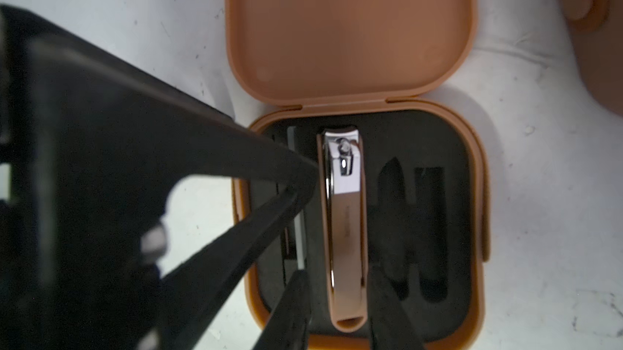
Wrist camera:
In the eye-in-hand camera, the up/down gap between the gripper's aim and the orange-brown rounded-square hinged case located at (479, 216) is 17 millimetres up.
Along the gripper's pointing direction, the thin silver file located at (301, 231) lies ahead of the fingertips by 21 millimetres.
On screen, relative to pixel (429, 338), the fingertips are higher.
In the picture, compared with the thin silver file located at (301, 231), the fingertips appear lower.
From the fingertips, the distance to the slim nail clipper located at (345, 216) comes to 24 millimetres.
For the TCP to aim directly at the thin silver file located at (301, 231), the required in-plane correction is 16 millimetres left and 4 millimetres up.
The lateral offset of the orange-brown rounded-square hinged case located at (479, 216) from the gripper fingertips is 58 millimetres right.
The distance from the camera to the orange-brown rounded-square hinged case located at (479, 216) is 101 millimetres.
